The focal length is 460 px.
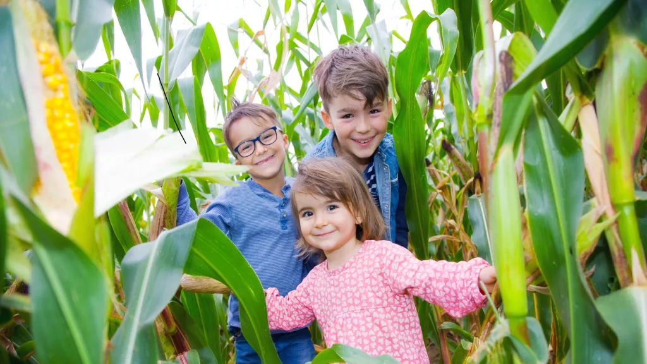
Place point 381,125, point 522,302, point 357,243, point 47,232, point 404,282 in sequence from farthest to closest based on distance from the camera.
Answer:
point 381,125, point 357,243, point 404,282, point 522,302, point 47,232

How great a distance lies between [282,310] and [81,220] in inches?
33.6

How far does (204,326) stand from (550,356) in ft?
2.90

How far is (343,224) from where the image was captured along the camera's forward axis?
1141 mm

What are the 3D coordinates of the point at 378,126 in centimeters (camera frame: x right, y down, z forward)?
(17, -17, 143)

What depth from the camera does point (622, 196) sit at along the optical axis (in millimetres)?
506

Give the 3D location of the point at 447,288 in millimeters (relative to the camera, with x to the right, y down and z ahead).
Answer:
(233, 200, 866)

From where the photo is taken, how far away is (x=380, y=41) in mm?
1369

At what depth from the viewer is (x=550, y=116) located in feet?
1.77

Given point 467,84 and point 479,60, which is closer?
point 479,60

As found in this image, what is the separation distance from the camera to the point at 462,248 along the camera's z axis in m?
1.63

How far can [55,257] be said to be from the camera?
420 mm

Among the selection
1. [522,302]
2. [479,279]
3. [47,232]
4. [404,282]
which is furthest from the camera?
[404,282]

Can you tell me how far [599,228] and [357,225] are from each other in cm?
79

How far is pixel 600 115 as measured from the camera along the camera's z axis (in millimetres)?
526

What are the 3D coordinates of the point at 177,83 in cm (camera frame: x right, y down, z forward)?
(-39, -26, 121)

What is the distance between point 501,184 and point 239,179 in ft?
7.27

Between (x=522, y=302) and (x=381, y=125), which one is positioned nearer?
(x=522, y=302)

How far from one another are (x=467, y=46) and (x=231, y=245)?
0.73 m

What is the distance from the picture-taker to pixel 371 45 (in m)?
2.38

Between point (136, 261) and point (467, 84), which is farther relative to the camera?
point (467, 84)

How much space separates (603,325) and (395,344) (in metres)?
0.57

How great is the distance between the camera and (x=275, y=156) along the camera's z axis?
1.53 meters
